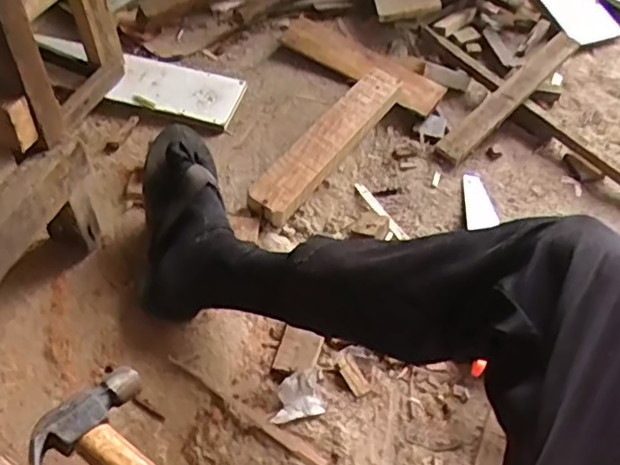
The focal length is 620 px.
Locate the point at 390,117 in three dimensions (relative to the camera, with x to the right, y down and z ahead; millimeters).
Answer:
(144, -206, 1104)

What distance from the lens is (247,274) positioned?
68.1cm

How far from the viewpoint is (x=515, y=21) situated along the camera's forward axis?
1.320m

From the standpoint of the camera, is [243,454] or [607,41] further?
[607,41]

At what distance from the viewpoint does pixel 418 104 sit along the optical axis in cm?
110.6

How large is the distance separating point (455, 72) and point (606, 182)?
34.5 cm

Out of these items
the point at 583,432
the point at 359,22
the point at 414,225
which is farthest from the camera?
the point at 359,22

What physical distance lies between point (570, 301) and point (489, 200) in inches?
20.21

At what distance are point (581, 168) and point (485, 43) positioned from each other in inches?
14.47

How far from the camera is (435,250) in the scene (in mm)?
608

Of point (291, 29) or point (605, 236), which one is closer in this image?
point (605, 236)

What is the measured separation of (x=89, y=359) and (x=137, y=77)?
52.2cm

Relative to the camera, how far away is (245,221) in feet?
2.862

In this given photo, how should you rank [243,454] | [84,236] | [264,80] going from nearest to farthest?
[243,454] < [84,236] < [264,80]

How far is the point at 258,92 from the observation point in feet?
3.516

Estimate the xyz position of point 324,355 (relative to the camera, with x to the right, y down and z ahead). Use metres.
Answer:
(0.019, 0.160, 0.802)

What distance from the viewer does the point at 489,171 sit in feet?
3.412

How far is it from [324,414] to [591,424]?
0.373 m

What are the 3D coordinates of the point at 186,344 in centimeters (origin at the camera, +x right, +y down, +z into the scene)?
(-15.2, 13.9, 75.9)

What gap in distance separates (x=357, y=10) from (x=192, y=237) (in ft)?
2.237

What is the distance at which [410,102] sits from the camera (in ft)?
3.624

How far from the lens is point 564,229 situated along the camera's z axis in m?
0.548

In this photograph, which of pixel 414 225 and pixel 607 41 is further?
pixel 607 41
